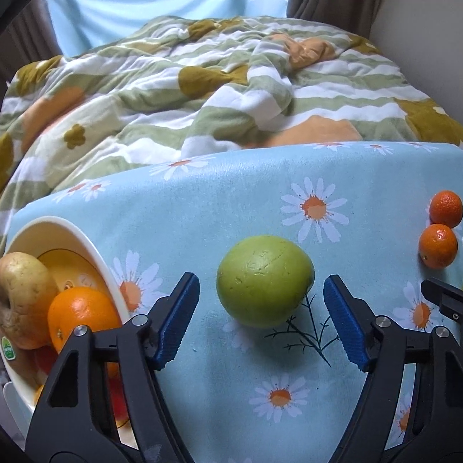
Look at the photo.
Q: If this photo were rotated 90 degrees counterclockwise, would the cream bowl near 95,251 end up nearer the bottom or top?
A: bottom
Q: Cutting the print down the middle and keeping only the left piece, would you still have most of the cream bowl near 95,251?
A: yes
